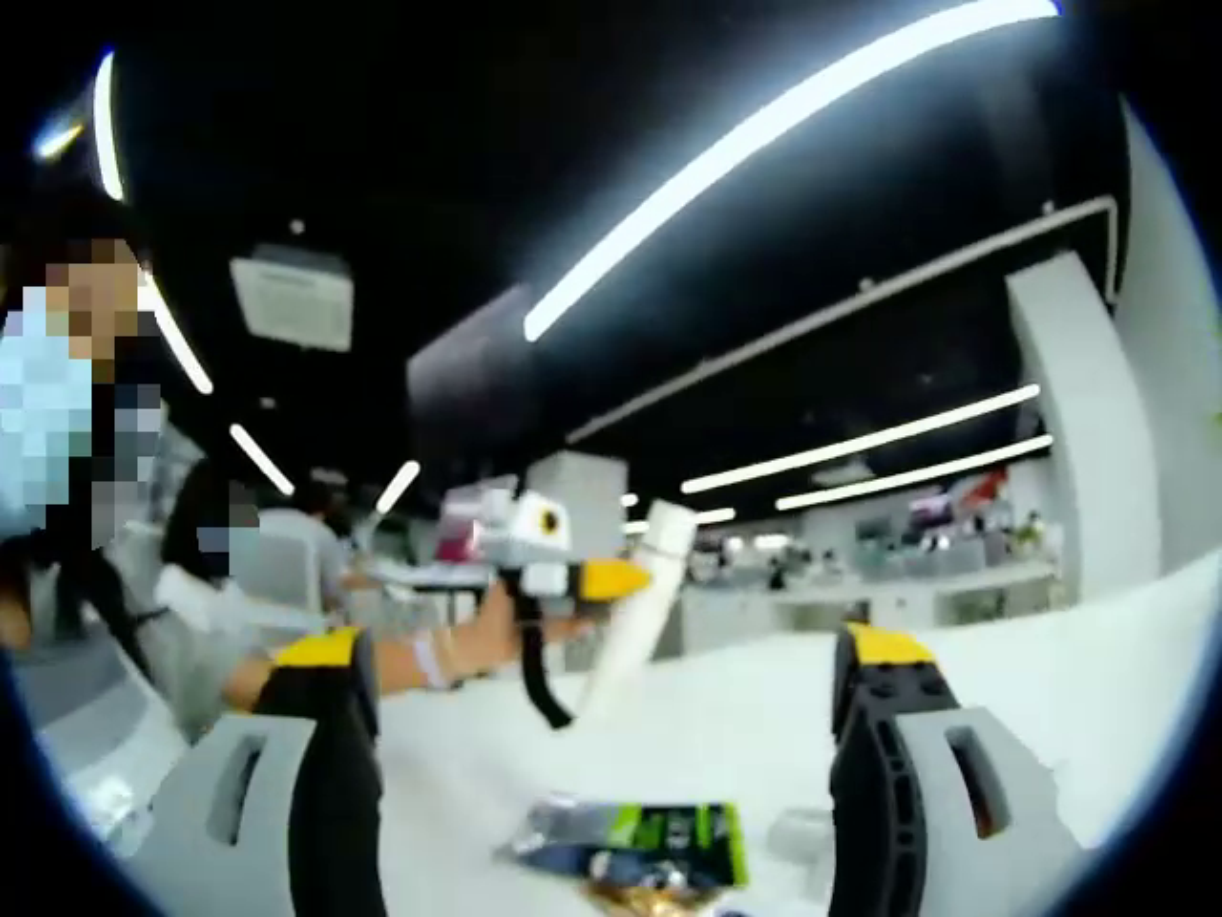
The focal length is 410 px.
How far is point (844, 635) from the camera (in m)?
0.094
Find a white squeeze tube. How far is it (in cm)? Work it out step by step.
Pixel: (638, 616)
Endpoints: (612, 607), (663, 626)
Size in the image = √((663 - 612)² + (626 - 607)²) = 54 px
True size ≈ 3.7 cm
Depth = focal length × true size / size in the image = 410 × 3.7 / 54 = 28.1 cm
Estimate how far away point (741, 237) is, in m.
2.212
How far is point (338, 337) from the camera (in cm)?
252.1
